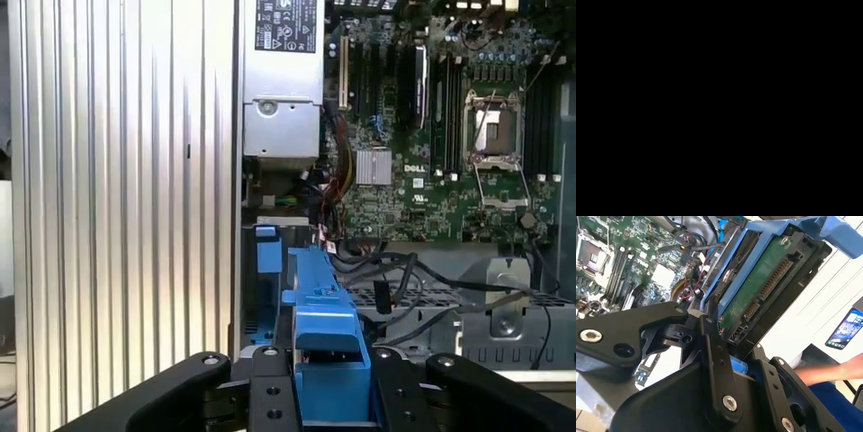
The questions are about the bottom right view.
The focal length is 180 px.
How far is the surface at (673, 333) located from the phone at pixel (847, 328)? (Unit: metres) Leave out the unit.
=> 0.712
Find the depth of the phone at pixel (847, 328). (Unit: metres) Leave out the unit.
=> 0.626
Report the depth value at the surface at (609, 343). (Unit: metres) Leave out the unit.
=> 0.066
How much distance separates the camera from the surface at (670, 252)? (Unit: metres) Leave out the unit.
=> 0.410
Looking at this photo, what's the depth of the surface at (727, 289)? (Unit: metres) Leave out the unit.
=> 0.143
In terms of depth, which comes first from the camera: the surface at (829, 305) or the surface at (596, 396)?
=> surface at (596, 396)
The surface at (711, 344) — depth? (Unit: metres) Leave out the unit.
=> 0.092
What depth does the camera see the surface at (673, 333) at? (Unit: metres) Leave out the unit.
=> 0.104
